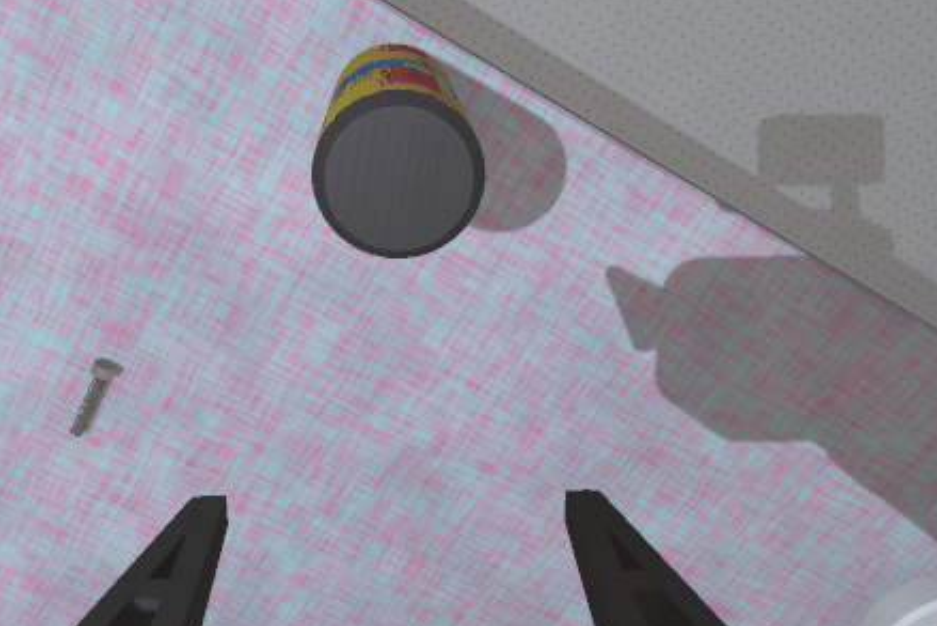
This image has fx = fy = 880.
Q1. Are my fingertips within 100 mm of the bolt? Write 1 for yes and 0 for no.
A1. 0

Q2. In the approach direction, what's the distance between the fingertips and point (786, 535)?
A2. Around 306 mm forward.

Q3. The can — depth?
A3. 262 mm or so.

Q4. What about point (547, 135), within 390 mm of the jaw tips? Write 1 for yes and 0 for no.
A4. 1

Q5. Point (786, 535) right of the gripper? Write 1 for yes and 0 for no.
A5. 1

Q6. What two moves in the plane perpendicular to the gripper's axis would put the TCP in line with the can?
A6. Slide 2 mm right and 5 mm up.

